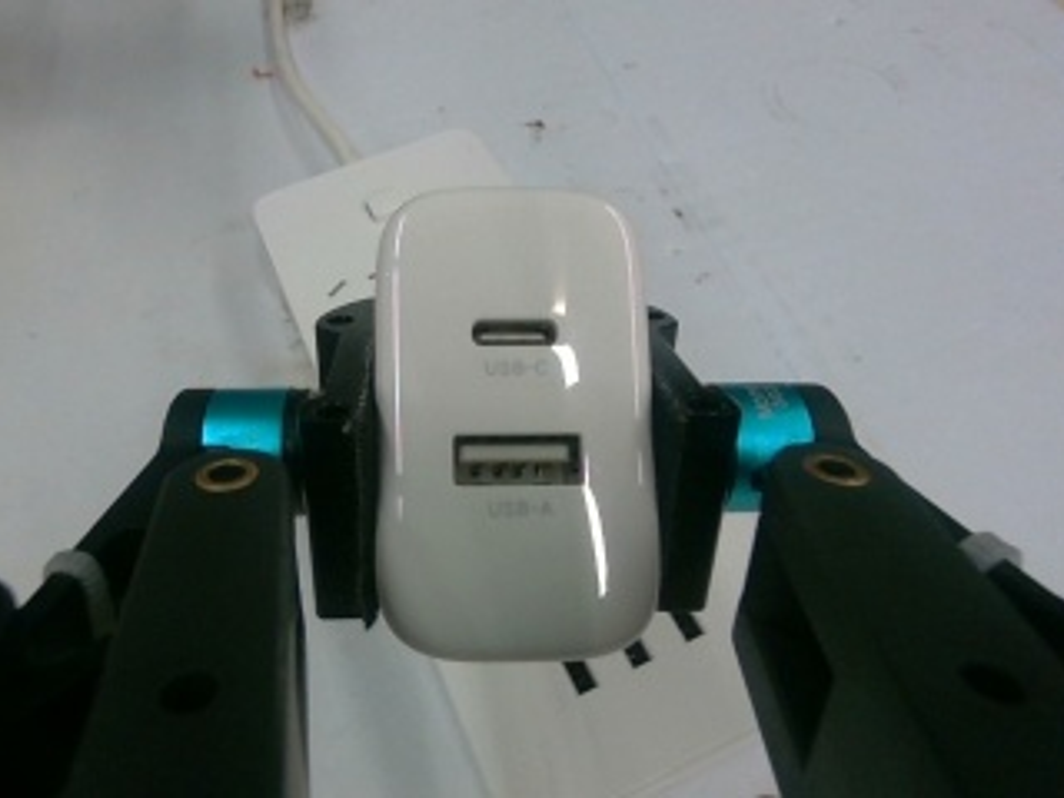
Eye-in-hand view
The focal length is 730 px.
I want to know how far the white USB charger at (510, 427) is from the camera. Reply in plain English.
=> In this image, the depth of the white USB charger at (510, 427) is roughly 9.0 cm.
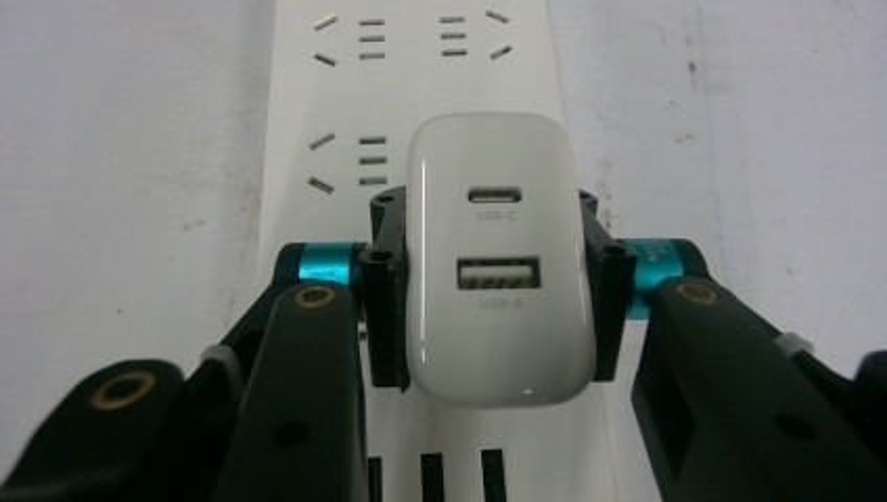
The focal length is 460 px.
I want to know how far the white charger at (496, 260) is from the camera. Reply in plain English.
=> In this image, the depth of the white charger at (496, 260) is roughly 8.4 cm.
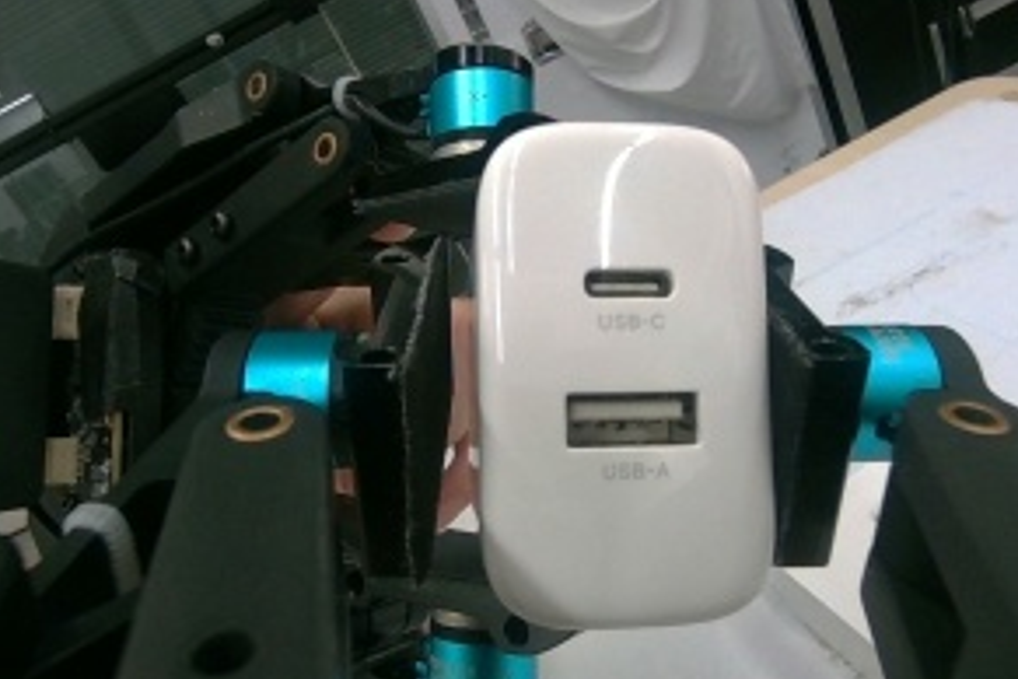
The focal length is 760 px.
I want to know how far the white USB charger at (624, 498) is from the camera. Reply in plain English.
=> In this image, the depth of the white USB charger at (624, 498) is roughly 8.2 cm.
